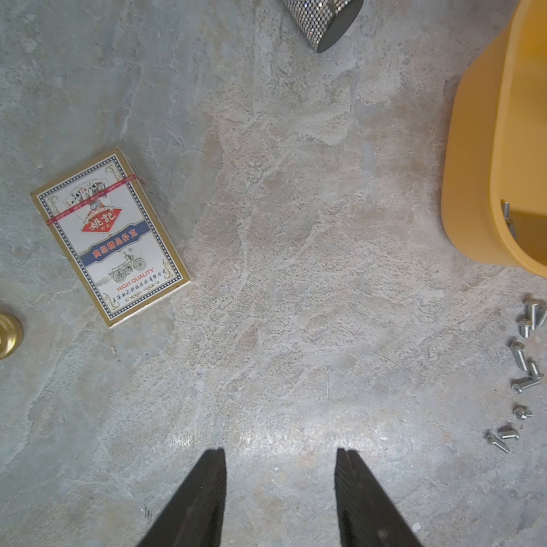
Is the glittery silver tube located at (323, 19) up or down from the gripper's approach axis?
Move the gripper up.
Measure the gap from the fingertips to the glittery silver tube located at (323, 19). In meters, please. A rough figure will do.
Around 0.21 meters, I'd say.
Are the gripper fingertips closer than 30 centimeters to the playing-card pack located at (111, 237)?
Yes.
